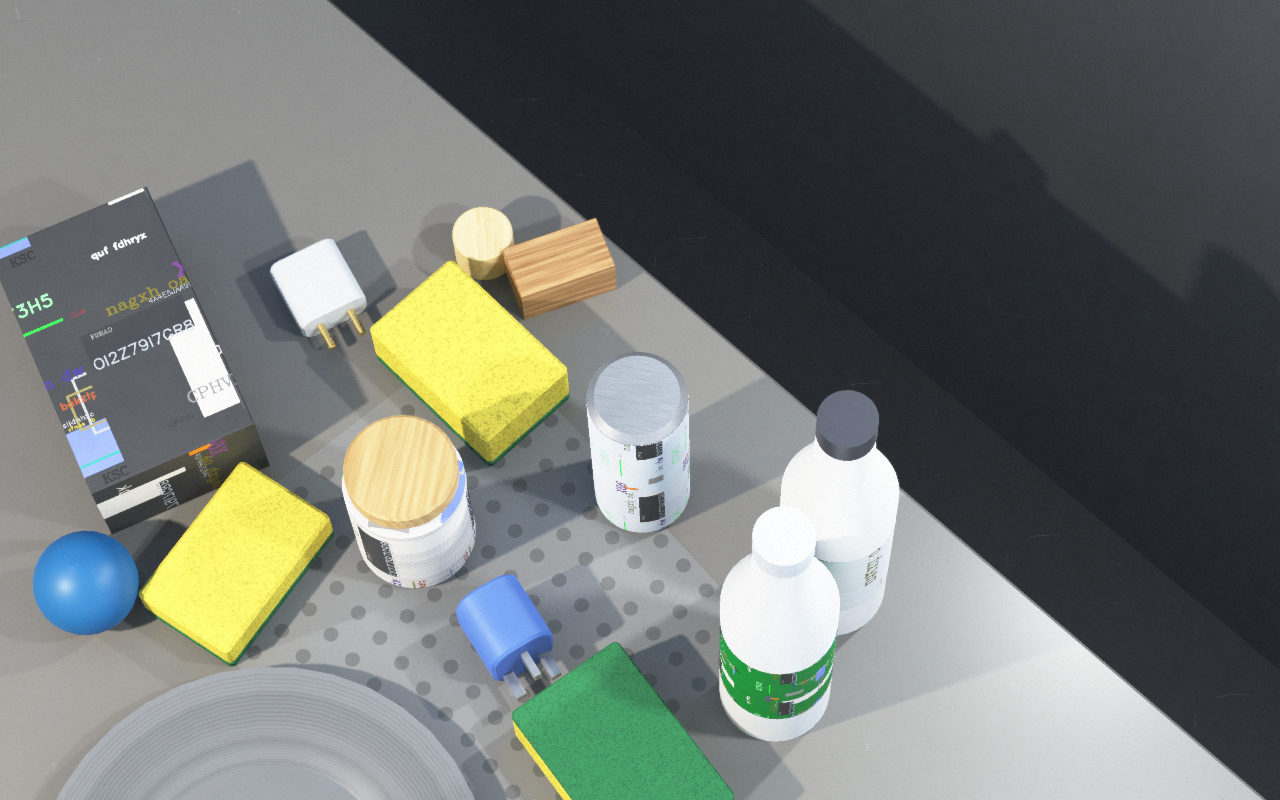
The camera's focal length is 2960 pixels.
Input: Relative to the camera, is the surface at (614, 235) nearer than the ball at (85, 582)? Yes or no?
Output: no
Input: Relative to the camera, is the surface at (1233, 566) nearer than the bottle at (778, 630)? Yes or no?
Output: no
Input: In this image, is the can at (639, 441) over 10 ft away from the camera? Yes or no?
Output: no
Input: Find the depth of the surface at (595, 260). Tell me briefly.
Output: The depth of the surface at (595, 260) is 5.5 ft.
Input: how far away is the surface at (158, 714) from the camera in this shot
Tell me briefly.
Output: The surface at (158, 714) has a depth from the camera of 5.2 ft.
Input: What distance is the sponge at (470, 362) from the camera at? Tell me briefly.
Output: From the lens, the sponge at (470, 362) is about 5.4 ft away.
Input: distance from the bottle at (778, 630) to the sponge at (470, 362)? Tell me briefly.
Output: The Euclidean distance from the bottle at (778, 630) to the sponge at (470, 362) measures 0.9 ft.
